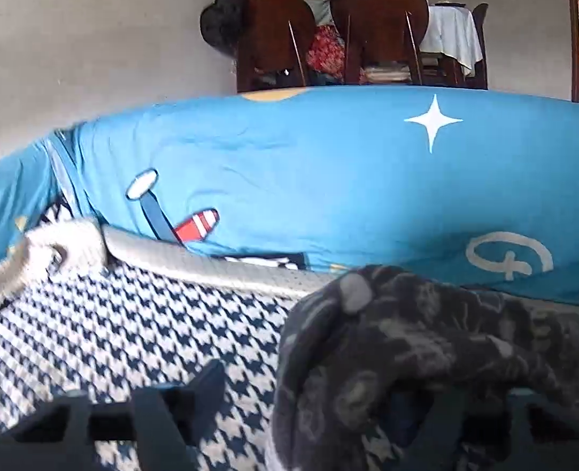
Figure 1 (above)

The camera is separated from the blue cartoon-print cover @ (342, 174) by 14.3 inches.
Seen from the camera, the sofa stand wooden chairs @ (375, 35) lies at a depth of 52.8 inches.
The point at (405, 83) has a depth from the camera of 56.6 inches.
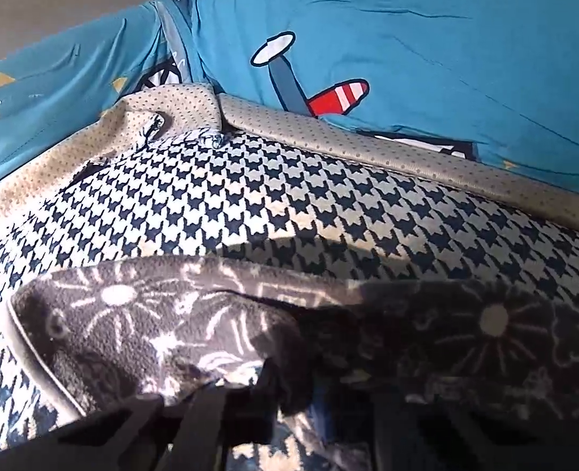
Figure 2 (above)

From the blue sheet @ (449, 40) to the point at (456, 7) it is 1.2 inches.
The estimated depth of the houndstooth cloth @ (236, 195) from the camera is 12.2 inches.
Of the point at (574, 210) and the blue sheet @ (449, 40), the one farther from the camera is the blue sheet @ (449, 40).
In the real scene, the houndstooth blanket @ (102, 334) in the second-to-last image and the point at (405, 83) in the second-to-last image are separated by 56.5 inches, point to point.
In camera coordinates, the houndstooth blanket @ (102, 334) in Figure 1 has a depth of 13.7 inches.
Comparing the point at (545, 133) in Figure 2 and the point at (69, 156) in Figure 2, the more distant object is the point at (69, 156) in Figure 2.
